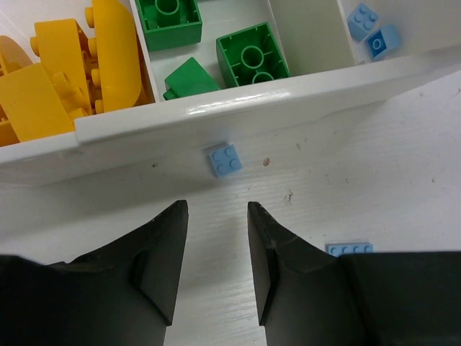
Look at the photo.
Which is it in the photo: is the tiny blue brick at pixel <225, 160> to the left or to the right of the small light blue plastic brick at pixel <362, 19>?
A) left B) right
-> A
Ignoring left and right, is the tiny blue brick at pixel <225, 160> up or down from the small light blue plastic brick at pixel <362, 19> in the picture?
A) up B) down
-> B
